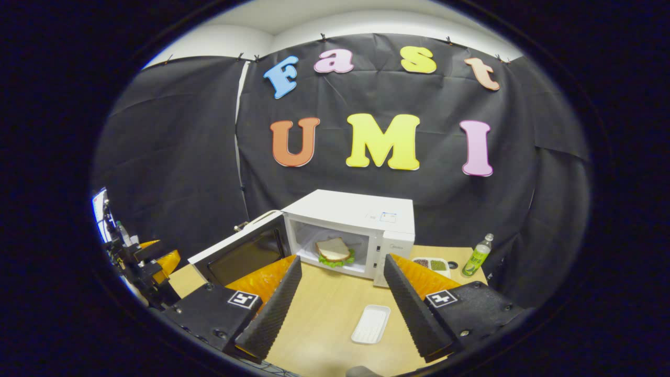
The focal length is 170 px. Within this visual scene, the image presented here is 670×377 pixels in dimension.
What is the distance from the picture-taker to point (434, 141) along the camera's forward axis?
25.99 inches

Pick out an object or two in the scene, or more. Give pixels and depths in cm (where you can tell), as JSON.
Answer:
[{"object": "green bottle", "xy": [476, 255]}, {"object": "white tray", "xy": [370, 323]}, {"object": "sandwich", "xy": [335, 251], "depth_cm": 57.7}, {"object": "white microwave", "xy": [361, 212], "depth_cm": 51.7}, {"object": "small dish", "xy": [432, 265]}]

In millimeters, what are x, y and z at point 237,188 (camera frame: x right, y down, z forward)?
(-702, -36, 1010)

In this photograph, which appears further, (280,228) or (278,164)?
(278,164)

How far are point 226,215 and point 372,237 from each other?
3.227 feet

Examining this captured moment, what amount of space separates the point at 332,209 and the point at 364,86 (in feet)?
2.37

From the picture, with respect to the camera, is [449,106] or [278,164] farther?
[278,164]

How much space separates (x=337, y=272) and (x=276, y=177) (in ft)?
2.40

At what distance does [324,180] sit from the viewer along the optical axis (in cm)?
91.0

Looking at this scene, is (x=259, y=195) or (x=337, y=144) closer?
(x=337, y=144)

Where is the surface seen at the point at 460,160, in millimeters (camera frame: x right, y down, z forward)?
(566, -170, 616)

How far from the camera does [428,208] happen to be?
0.73 m

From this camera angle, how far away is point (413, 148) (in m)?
0.71

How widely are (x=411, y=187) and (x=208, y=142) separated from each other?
3.809ft

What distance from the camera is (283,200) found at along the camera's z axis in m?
1.01

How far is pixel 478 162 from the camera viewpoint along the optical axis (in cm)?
57.6

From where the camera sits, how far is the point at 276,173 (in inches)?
38.63

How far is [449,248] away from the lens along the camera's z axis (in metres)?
0.60
